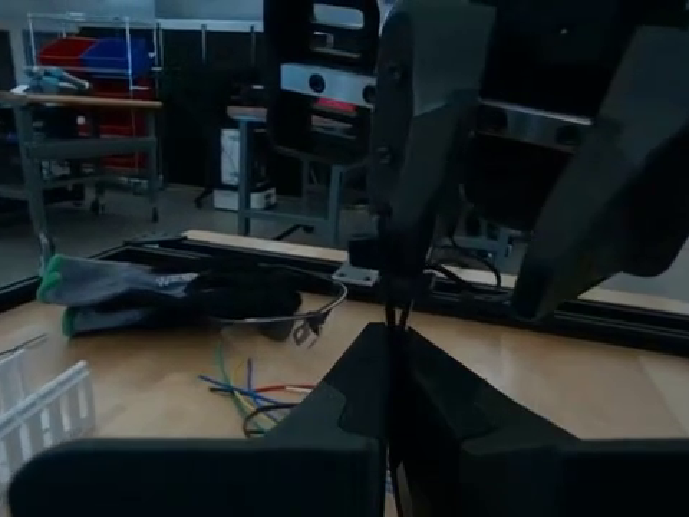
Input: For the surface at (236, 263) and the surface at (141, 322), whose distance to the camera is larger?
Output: The surface at (236, 263)
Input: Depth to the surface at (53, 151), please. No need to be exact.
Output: About 121 inches
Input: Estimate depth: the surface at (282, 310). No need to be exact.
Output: About 17 inches
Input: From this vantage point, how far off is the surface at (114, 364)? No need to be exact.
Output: About 15 inches
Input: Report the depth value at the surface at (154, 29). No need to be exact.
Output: About 170 inches
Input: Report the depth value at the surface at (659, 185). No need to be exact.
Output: About 5 inches
